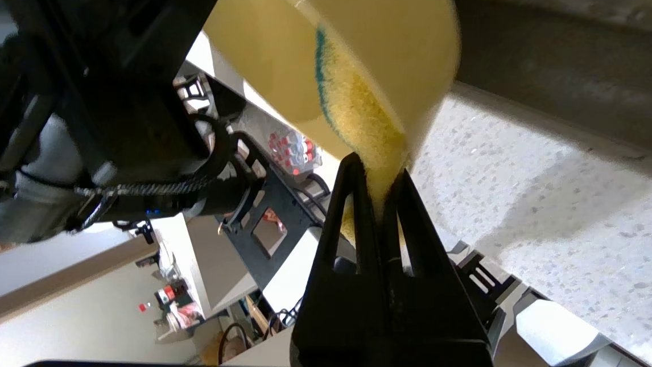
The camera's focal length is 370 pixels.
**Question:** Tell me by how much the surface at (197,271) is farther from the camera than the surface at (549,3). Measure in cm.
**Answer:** 121.8 cm, approximately.

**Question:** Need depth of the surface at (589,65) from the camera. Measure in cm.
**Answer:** 25.5 cm from the camera.

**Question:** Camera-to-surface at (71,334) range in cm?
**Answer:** Close to 323.1 cm.

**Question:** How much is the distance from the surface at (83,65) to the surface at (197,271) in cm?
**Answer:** My estimate is 150.7 cm.

